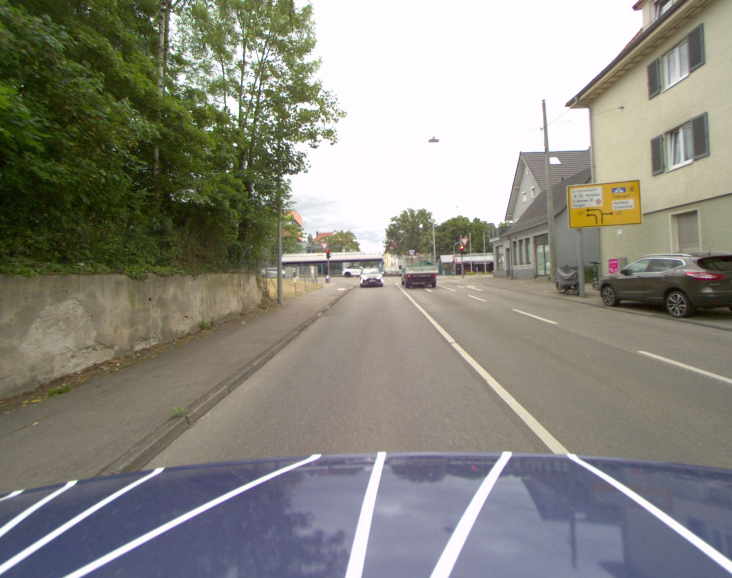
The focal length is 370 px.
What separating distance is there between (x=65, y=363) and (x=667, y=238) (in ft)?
56.3

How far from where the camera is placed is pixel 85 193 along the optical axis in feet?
17.7

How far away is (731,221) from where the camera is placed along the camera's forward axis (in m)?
10.4

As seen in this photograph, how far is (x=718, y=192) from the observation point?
1063 cm

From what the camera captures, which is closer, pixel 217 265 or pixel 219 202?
pixel 219 202

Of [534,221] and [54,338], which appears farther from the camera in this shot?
[534,221]

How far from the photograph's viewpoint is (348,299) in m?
18.8

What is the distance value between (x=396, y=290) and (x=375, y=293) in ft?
6.49

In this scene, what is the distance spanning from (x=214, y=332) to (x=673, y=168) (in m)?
15.9

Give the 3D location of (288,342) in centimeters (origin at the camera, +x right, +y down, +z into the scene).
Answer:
(-170, 117, 841)

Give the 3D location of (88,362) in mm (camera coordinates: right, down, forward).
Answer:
(-4251, 1114, 6002)

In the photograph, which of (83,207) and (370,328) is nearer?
(83,207)

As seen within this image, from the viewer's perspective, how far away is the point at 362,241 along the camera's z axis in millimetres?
77120

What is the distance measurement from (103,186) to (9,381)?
8.92 ft

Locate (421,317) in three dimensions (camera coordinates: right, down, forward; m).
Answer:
(1.72, 0.86, 11.35)

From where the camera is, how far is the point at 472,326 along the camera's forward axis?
9.35m

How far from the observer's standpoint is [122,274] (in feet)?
22.6

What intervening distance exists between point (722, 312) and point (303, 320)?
11575 mm

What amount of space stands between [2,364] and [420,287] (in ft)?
72.3

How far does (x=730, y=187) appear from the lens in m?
10.2

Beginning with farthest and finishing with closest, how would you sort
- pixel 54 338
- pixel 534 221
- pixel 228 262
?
pixel 534 221, pixel 228 262, pixel 54 338

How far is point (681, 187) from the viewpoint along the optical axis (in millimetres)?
12032

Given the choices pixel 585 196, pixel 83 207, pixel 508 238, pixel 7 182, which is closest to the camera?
pixel 7 182
